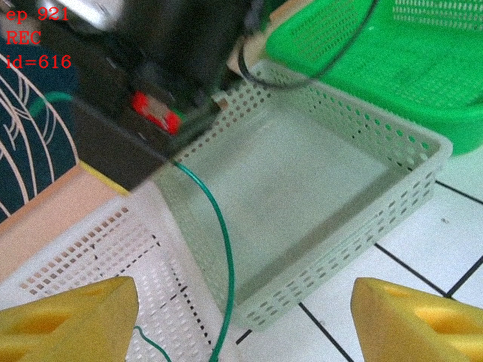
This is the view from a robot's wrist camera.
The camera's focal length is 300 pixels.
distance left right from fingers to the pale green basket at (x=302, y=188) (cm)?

Right: 7.9 cm.

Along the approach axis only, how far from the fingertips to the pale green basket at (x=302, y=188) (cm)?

28.0 cm.

